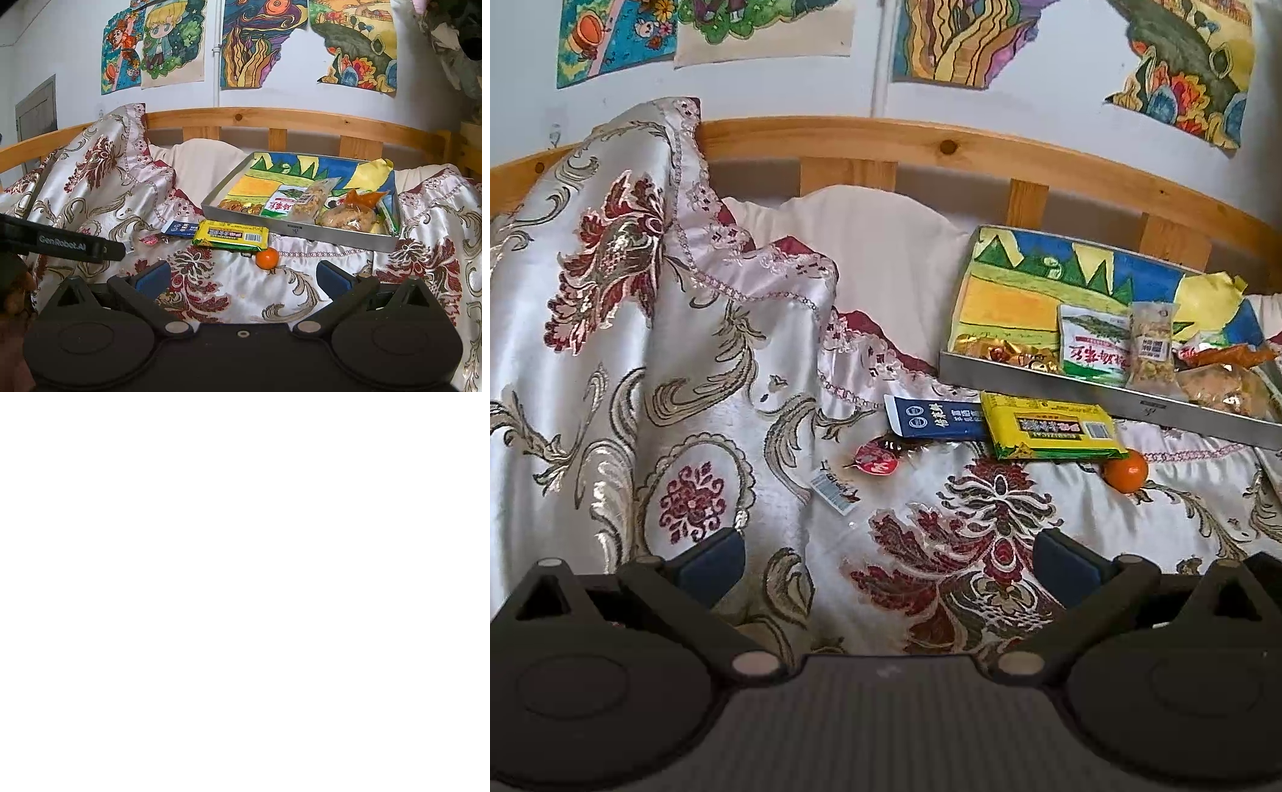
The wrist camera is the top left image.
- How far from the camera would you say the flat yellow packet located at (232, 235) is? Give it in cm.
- 33.0 centimetres
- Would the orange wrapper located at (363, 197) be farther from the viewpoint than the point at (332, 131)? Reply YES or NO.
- NO
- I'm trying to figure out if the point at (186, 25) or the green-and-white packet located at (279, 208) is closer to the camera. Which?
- the green-and-white packet located at (279, 208)
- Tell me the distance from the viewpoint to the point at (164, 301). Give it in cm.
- 24.5 centimetres
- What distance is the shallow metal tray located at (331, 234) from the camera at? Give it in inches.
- 12.4 inches
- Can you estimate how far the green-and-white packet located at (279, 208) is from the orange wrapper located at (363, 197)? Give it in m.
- 0.152 metres
